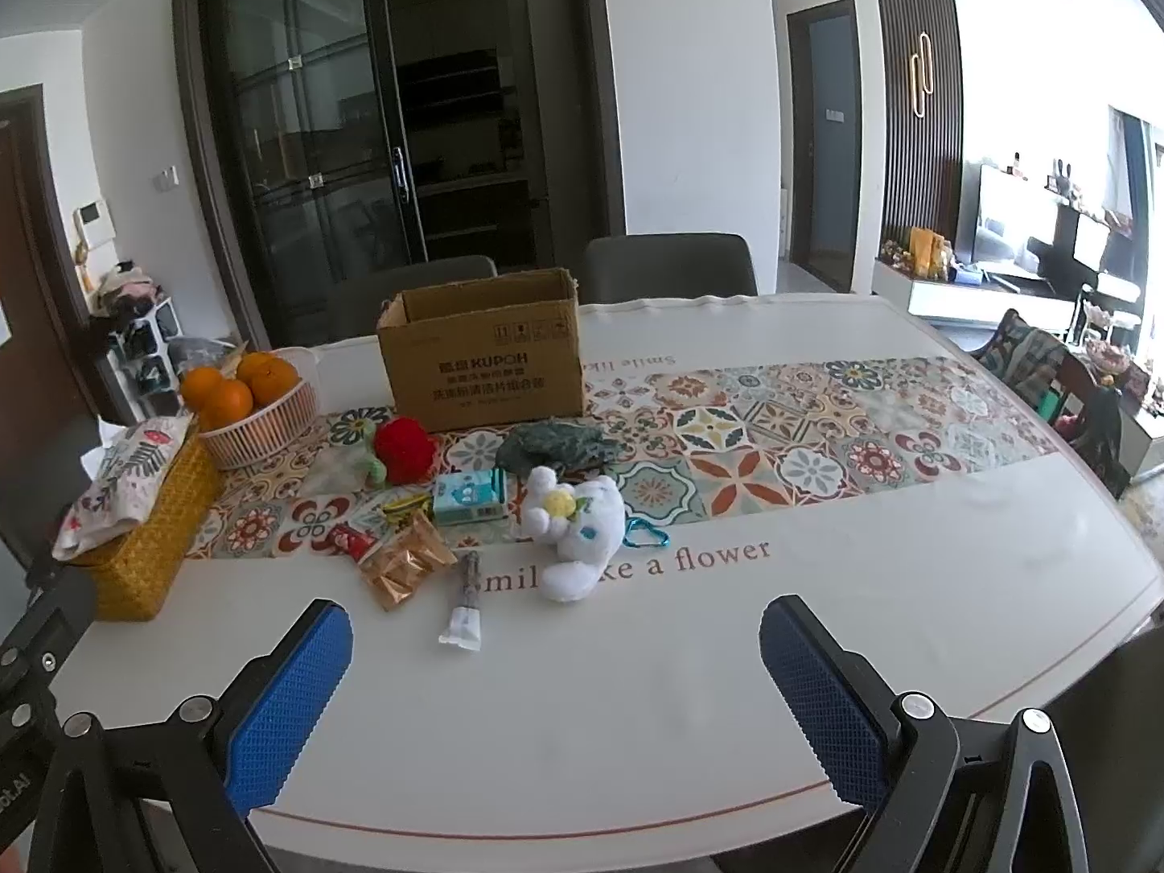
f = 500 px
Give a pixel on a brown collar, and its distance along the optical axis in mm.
I can't spot any brown collar.

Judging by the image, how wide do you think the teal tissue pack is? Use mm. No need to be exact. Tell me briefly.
Roughly 53 millimetres.

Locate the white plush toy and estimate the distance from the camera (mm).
(580, 529), 406 millimetres

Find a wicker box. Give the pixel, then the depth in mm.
(146, 541), 411 millimetres

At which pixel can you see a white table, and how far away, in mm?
(628, 710), 321 millimetres

